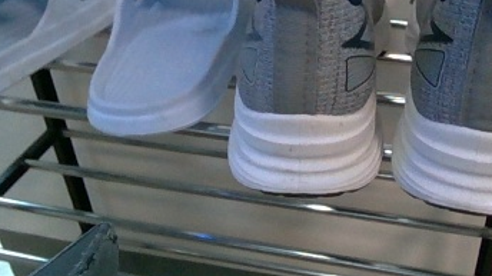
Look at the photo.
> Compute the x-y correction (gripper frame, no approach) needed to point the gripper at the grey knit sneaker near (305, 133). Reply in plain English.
The in-plane displacement from the gripper axis to the grey knit sneaker near (305, 133) amounts to 1.0 centimeters left and 7.9 centimeters down.
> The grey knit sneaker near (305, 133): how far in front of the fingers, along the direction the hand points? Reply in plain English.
Along the gripper's pointing direction, the grey knit sneaker near (305, 133) lies ahead of the fingertips by 16.4 centimeters.
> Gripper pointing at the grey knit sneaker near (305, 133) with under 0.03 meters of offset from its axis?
No.
